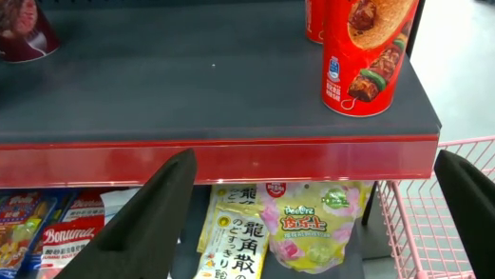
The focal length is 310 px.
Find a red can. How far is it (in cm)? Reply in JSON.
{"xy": [369, 28], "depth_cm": 22.1}
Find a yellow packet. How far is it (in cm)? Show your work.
Position in the image: (231, 262)
Edges: (205, 247), (263, 258)
Apparent size = sqrt((263 - 205)**2 + (258 - 247)**2) = 59 px
Real size ~ 12.1 cm
Depth = focal length * real size / apparent size = 310 * 12.1 / 59 = 63.6 cm
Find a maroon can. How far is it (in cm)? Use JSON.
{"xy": [22, 38], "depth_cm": 33.9}
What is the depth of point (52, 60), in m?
0.36
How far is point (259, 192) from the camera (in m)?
0.53
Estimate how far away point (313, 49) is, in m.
0.36
